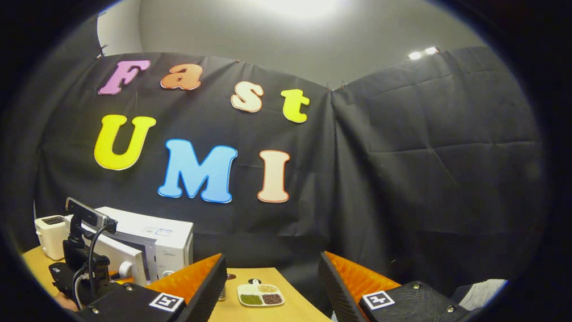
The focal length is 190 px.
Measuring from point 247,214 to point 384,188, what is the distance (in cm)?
66.4

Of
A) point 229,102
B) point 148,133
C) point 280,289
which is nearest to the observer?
point 280,289

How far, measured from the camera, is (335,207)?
937 mm

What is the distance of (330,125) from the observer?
113.0cm

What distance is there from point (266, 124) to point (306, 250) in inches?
31.81

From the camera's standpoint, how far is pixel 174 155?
2.375 ft

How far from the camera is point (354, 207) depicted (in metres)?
0.854

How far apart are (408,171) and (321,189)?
476 mm

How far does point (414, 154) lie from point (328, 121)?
603mm

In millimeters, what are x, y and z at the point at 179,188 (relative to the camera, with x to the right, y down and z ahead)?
(-471, 130, 702)

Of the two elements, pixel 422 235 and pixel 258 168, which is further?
pixel 258 168

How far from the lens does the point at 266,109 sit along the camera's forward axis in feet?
3.313

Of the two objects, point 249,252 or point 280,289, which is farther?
point 249,252

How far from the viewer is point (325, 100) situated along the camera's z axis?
4.039ft

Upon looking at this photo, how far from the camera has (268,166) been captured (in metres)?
0.919

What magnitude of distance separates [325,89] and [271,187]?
0.954m

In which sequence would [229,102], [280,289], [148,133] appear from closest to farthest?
[280,289]
[148,133]
[229,102]

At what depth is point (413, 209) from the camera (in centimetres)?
61.7

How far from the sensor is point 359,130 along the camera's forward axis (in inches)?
38.26

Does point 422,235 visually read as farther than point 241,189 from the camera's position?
No

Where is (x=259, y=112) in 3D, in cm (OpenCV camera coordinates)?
(-14.2, -31.5, 98.7)

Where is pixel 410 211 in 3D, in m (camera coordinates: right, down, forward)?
(0.545, 0.225, 0.625)

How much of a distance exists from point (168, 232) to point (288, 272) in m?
0.653
